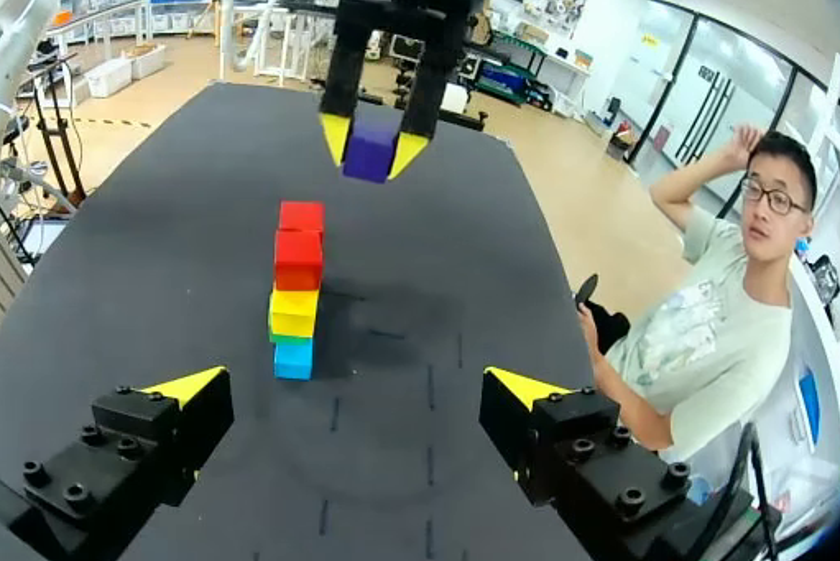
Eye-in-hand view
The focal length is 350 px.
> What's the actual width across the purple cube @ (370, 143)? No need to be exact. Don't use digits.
Thirty-two millimetres.
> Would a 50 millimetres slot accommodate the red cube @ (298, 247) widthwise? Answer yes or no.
Yes.
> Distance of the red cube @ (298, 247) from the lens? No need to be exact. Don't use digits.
Two hundred twenty-four millimetres.
